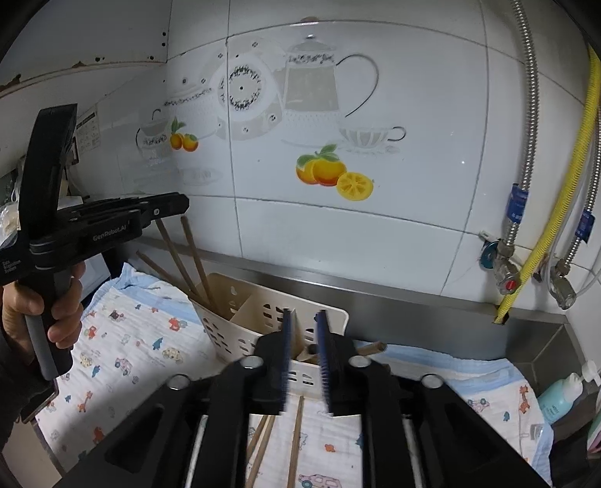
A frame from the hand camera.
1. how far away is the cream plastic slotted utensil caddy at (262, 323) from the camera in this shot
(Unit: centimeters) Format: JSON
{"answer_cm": 32.9}
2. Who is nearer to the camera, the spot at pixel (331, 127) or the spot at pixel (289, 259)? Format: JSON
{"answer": "spot at pixel (331, 127)"}
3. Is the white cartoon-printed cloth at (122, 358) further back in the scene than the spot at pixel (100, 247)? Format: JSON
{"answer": true}
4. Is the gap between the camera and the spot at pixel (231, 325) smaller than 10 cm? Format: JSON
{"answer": false}
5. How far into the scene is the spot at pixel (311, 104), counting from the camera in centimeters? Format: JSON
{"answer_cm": 25.3}
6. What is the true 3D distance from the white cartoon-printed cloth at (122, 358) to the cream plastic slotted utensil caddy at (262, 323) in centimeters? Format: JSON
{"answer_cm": 29.5}
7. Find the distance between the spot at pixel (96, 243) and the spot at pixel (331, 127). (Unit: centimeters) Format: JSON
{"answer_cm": 26.2}
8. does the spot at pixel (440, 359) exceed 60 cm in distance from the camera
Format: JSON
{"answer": false}
